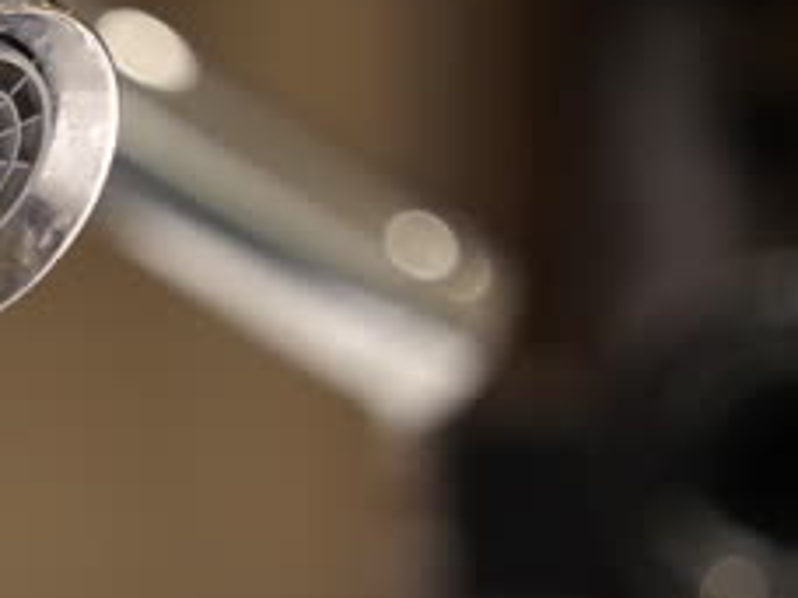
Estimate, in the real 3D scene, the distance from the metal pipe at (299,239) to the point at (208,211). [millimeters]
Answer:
about 17 millimeters
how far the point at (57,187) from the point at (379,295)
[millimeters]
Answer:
about 138 millimeters
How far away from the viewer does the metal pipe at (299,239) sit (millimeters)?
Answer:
about 398 millimeters
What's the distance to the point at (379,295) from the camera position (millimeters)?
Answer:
about 410 millimeters
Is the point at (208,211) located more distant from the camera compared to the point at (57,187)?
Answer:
yes
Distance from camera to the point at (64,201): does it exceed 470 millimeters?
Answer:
no
